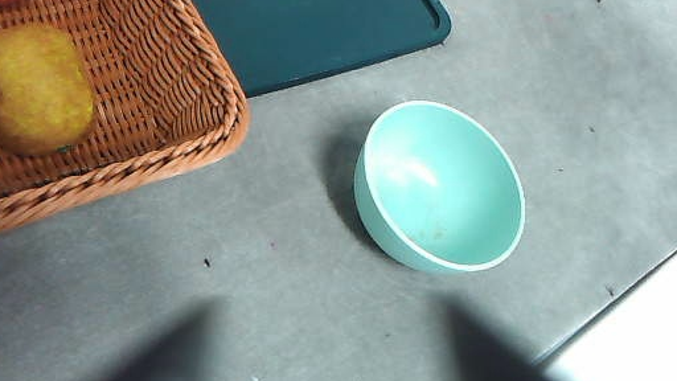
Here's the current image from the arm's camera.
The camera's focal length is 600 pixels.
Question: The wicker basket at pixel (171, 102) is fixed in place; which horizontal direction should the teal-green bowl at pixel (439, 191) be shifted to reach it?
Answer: left

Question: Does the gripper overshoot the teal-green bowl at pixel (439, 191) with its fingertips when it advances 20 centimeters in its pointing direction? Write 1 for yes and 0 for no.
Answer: 0

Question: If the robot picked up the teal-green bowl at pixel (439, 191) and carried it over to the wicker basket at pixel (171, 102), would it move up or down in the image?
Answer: up

